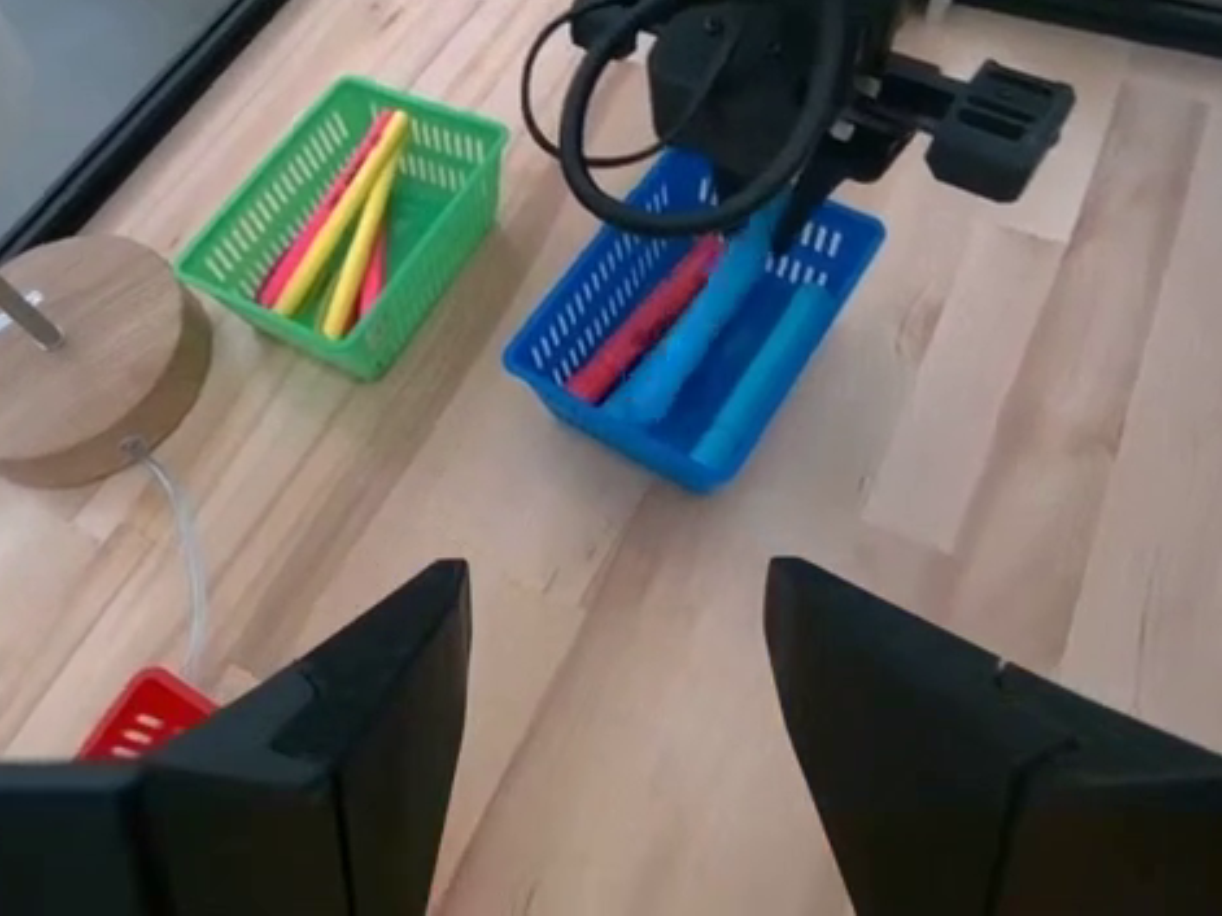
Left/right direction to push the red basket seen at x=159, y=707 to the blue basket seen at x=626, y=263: right.
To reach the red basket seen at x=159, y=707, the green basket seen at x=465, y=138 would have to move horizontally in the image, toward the left.
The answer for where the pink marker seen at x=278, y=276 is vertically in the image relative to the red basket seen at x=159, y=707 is up.
